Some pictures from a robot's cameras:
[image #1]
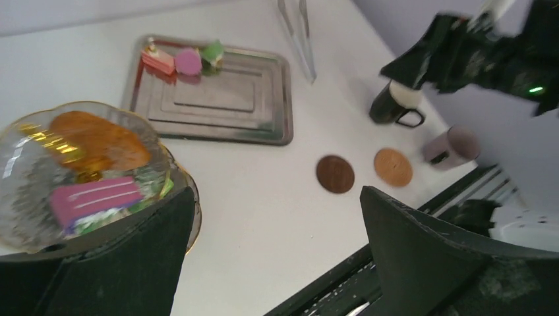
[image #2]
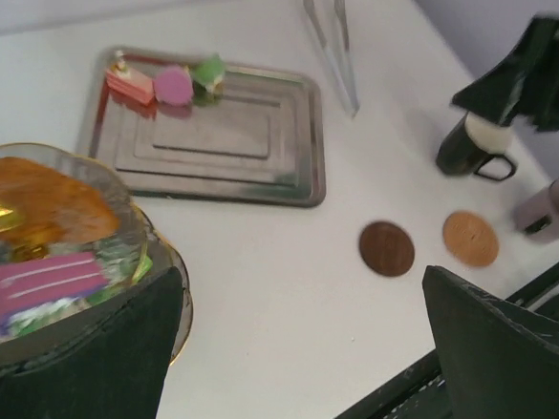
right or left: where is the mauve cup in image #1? right
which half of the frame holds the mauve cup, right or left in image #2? right
